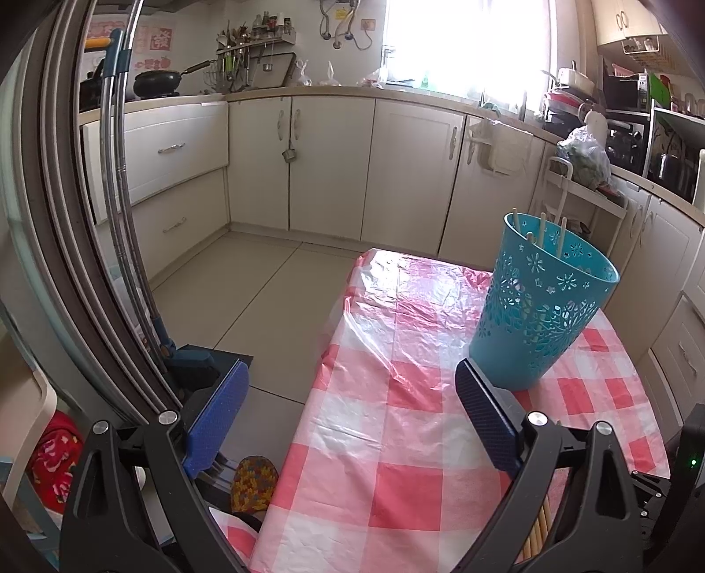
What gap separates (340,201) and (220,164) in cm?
63.4

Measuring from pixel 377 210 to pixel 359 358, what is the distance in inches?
39.63

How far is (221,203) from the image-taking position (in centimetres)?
126.7

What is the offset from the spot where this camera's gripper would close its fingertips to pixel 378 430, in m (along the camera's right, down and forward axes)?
(0.024, 0.087, 0.075)

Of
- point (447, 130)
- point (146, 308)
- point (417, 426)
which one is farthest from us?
point (447, 130)

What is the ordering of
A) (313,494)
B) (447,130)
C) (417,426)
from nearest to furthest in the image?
(313,494) < (417,426) < (447,130)

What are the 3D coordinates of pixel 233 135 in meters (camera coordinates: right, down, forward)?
(-0.575, -0.737, 1.095)

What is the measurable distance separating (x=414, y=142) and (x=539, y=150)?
0.550 m

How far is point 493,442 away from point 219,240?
1.513m

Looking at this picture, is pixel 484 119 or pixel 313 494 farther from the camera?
pixel 484 119

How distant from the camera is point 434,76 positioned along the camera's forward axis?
1.203m

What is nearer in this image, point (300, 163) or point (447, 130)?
point (447, 130)

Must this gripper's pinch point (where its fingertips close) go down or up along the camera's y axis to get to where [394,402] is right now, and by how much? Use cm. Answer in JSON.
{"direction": "down", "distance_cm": 7.2}

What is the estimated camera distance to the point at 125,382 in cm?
23.5

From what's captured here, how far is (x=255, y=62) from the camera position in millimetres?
1171

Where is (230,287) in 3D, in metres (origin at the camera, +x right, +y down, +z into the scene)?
(-0.493, 0.005, 1.039)

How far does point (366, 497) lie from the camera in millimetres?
154

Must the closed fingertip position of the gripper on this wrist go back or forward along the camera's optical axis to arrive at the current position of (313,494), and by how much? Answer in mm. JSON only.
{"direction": "forward", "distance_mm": 22}

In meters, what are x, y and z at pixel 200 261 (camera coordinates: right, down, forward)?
(-0.728, -0.122, 1.174)

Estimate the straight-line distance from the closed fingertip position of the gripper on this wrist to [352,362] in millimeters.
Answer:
138

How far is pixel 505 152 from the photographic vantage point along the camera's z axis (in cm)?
78.1

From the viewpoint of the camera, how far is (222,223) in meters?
1.329

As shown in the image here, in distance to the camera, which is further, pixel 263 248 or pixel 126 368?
pixel 263 248

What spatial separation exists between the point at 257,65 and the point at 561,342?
1886 mm

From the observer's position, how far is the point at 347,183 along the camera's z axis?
1.140 metres

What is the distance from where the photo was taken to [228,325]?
87.4 cm

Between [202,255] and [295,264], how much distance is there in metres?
0.494
